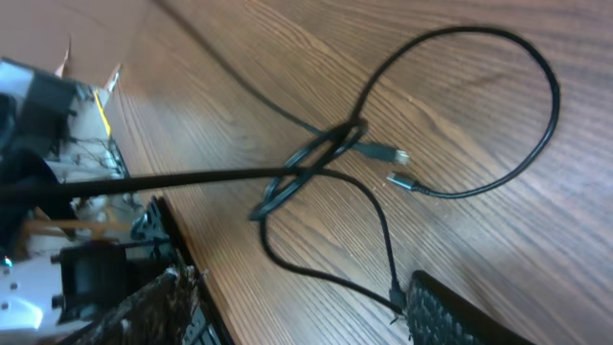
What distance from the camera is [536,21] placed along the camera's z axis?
0.26 meters

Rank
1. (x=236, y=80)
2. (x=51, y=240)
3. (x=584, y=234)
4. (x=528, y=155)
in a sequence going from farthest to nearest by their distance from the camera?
(x=51, y=240)
(x=236, y=80)
(x=528, y=155)
(x=584, y=234)

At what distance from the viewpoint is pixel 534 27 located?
0.837 ft

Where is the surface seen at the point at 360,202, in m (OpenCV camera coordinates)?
(0.059, 0.033, 0.325)

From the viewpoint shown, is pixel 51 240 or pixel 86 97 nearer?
pixel 51 240

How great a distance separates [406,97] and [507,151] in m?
0.10

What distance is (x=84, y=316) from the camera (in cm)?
33.4

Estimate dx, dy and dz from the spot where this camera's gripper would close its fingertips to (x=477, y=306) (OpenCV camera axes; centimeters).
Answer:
(14.1, 7.5, 15.5)

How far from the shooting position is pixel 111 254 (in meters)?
0.37

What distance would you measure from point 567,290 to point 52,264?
1.545 ft

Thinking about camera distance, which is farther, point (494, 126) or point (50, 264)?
point (50, 264)

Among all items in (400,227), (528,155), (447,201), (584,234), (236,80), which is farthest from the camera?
(236,80)

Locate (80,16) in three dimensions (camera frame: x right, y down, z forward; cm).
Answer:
(-48.0, -33.2, 66.3)

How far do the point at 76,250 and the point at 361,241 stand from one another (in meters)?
0.32

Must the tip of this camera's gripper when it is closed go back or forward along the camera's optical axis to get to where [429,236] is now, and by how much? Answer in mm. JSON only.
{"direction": "forward", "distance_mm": 185}

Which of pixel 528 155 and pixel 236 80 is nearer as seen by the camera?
pixel 528 155

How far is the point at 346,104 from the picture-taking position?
354 mm

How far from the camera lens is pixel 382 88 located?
1.081 ft

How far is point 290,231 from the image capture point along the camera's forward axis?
1.227ft

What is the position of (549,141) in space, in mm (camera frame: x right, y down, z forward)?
(190, -23, 238)

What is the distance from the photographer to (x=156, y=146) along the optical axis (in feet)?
1.96

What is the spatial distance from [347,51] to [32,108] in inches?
160.50

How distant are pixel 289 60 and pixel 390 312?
12.79 inches

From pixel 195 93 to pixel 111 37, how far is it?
356 mm

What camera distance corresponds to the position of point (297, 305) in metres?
0.35

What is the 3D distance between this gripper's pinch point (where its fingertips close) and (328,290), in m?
0.26

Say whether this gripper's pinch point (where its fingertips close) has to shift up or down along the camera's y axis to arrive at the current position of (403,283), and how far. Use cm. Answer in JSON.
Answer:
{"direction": "down", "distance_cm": 6.9}
